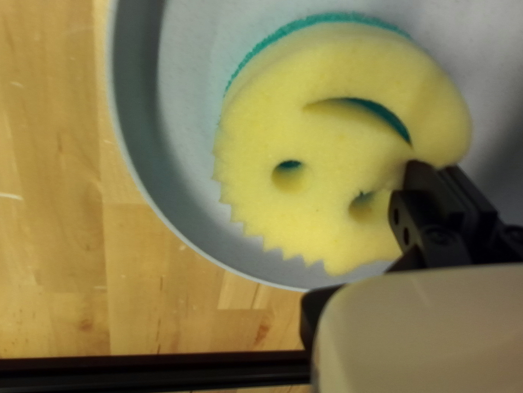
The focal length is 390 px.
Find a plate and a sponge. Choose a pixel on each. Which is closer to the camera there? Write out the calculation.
Plate: at (182, 109), depth ≈ 16.7 cm
Sponge: at (335, 146), depth ≈ 14.4 cm
Depths: 14.4 < 16.7
Closer: sponge
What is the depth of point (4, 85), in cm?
15.2
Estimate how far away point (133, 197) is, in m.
0.197
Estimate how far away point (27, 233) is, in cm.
20.0
